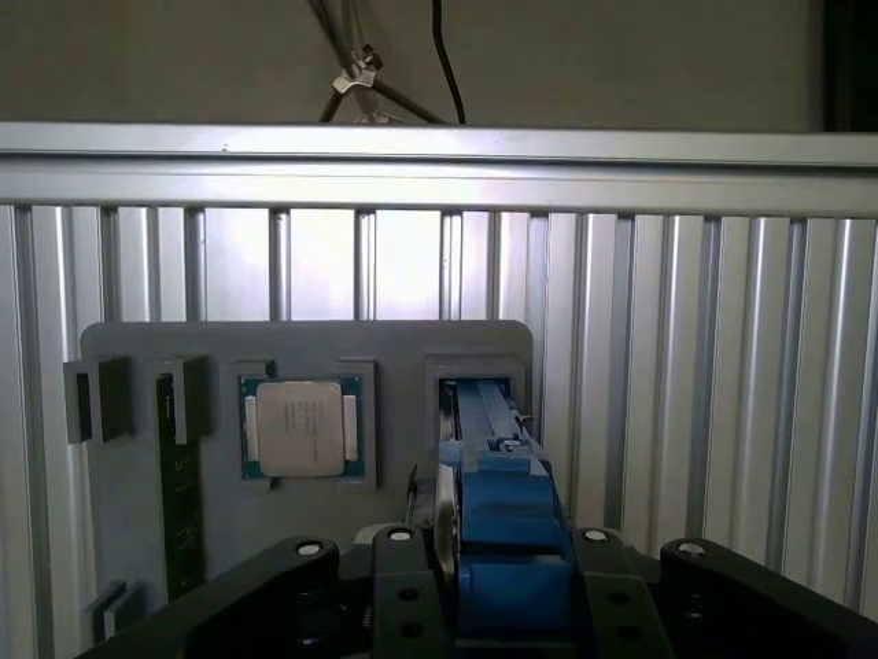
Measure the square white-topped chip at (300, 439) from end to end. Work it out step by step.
Physical size ≈ 4.1 cm
Endpoints: (299, 381), (301, 476)
Apparent size = sqrt((301 - 299)^2 + (476 - 381)^2) = 95 px
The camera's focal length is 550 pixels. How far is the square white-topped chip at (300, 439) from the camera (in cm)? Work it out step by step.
Distance = focal length * physical size / apparent size = 550 * 4.1 / 95 = 23.7 cm
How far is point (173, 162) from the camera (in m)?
0.24
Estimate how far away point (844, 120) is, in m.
0.95
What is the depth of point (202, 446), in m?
0.24
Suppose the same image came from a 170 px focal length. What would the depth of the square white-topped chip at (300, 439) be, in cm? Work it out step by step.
Distance = focal length * physical size / apparent size = 170 * 4.1 / 95 = 7.3 cm
